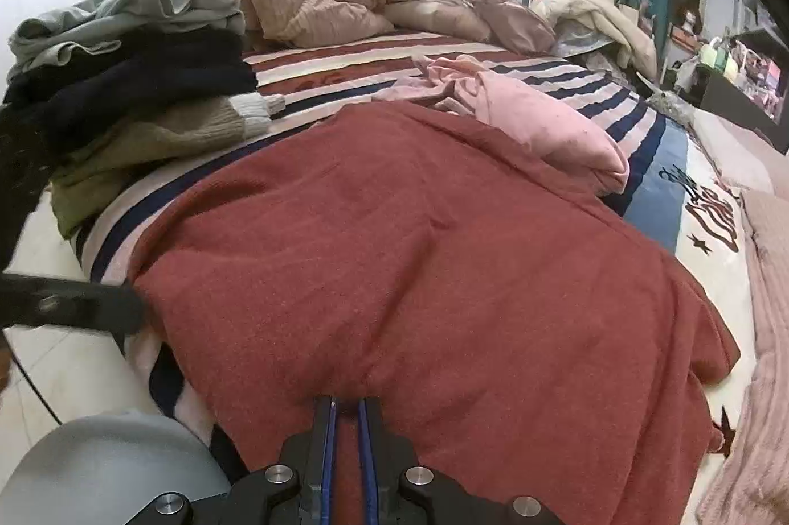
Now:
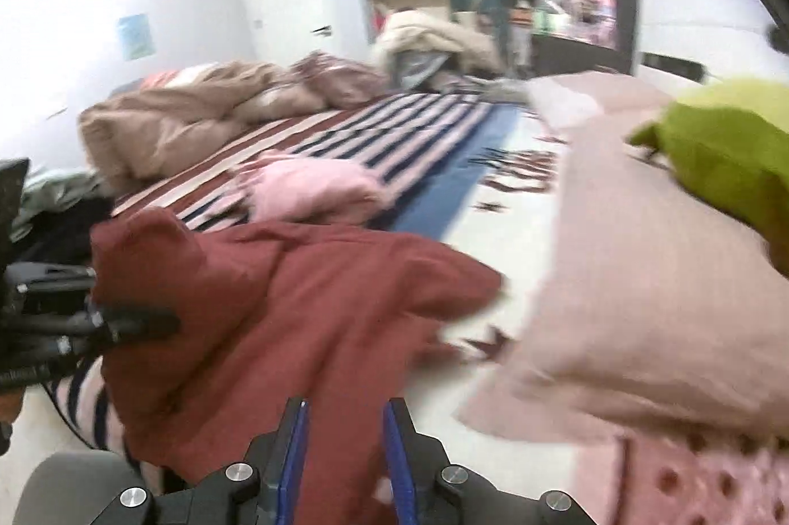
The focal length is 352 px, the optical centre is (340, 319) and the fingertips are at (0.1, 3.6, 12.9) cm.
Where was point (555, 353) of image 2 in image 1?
[777, 478]
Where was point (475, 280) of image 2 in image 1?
[724, 345]
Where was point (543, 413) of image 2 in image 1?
out of view
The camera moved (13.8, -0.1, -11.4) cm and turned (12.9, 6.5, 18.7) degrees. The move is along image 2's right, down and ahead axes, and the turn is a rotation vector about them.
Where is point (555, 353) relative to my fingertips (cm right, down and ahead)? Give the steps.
Match in image 1: (777, 478)
Lens distortion: too large to triangulate
Depth by eye ≈ 18.8 cm
Right of the camera ≈ 13.3 cm
Down from the camera ≈ 2.1 cm
From the fingertips = (right, down, depth) − fingertips = (13.3, 2.1, 18.8) − (0.1, 3.6, 12.9) = (13.2, -1.5, 5.9) cm
Would the fingertips close on that exact spot? no
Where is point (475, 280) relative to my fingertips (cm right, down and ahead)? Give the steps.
Match in image 1: (724, 345)
Lens distortion: too large to triangulate
Depth by eye ≈ 27.7 cm
Right of the camera ≈ 11.2 cm
Down from the camera ≈ -3.3 cm
From the fingertips = (right, down, depth) − fingertips = (11.2, -3.3, 27.7) − (0.1, 3.6, 12.9) = (11.1, -6.9, 14.8) cm
Would the fingertips close on that exact spot? no
